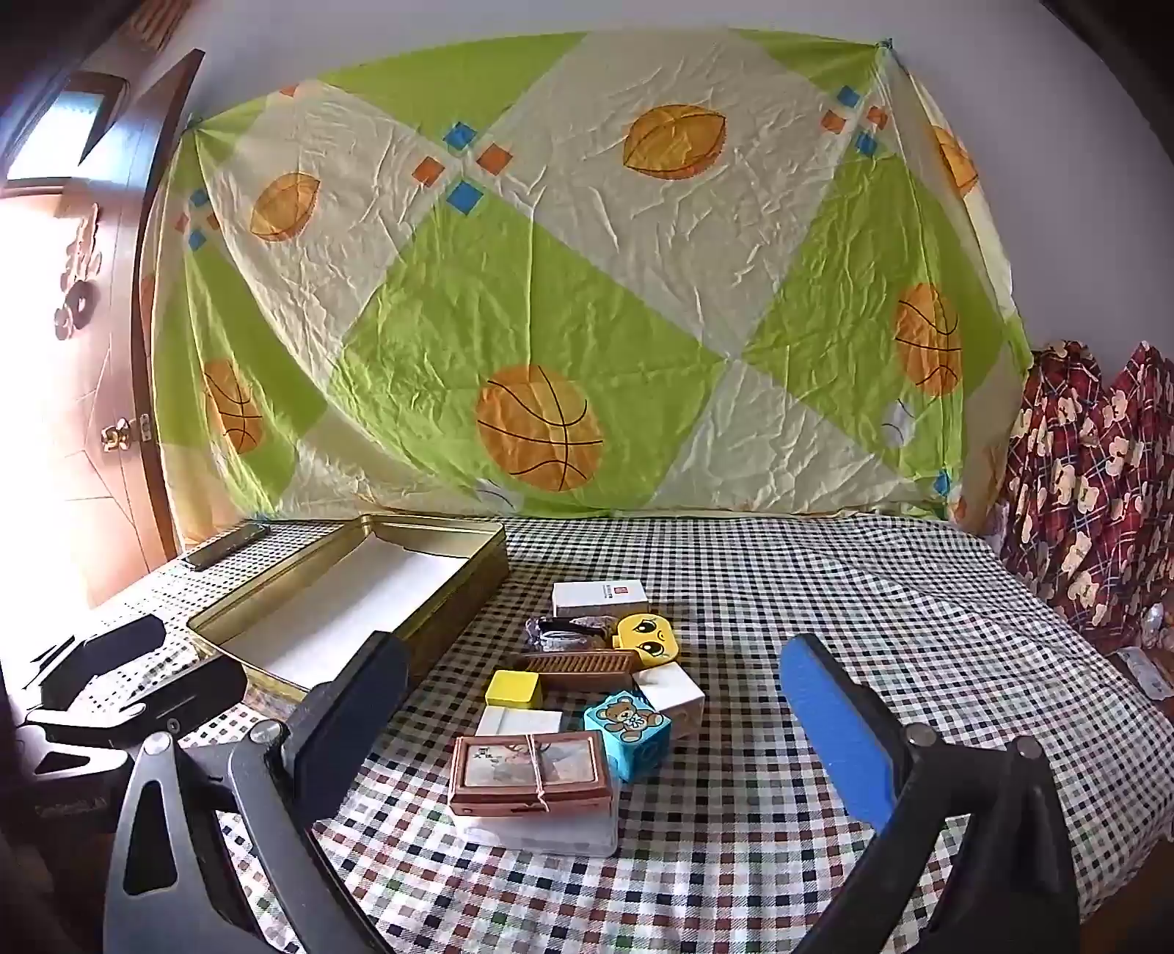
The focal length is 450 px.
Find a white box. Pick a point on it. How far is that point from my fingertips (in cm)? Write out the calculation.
Where the fingertips would meet: pixel (596, 629), depth ~ 12.9 cm
White box: pixel (601, 597), depth ~ 36.4 cm
Forward = object depth - fingertip depth = 36.4 - 12.9 = 23.5 cm
Right of the fingertips ~ 0.6 cm
Down from the fingertips ~ 3.9 cm
Distance = sqrt(forward**2 + right**2 + down**2) = sqrt(23.5**2 + 0.6**2 + 3.9**2) = 23.8 cm
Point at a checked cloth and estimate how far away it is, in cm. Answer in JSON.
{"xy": [739, 842], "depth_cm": 16.5}
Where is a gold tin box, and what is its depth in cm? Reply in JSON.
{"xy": [446, 610], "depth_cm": 33.5}
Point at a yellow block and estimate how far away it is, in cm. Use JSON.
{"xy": [515, 690], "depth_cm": 25.8}
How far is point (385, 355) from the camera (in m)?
0.515
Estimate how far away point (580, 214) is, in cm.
45.7
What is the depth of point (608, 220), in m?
0.458
